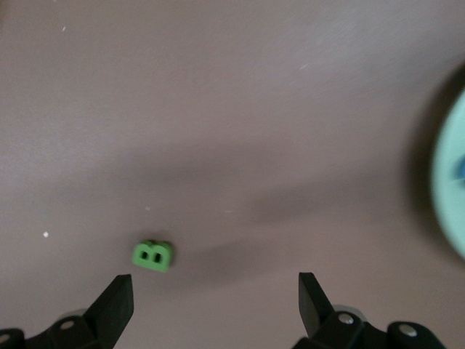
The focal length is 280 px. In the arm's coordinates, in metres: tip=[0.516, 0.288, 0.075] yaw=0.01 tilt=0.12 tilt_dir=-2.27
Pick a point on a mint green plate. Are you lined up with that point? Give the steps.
Mint green plate: at (447, 178)
Going straight down, the gripper lands at: (227, 226)
Error right in the image ~ 0.157 m
Error up in the image ~ 0.047 m
Image right, in the arm's axes = (cos(yaw), sin(yaw)) = (cos(0.01), sin(0.01)) = (1.000, 0.010)
Image up, in the arm's axes = (-sin(yaw), cos(yaw)) = (-0.010, 1.000)
Move = error right * image right + error up * image up = 0.157 * (1.000, 0.010) + 0.047 * (-0.010, 1.000) = (0.157, 0.049) m
Goal = tip + move = (0.516, 0.288) + (0.157, 0.049) = (0.673, 0.337) m
Distance to move = sqrt(0.157**2 + 0.049**2) = 0.164 m
Lined up (within 0.02 m)? 0.164 >= 0.02, so no
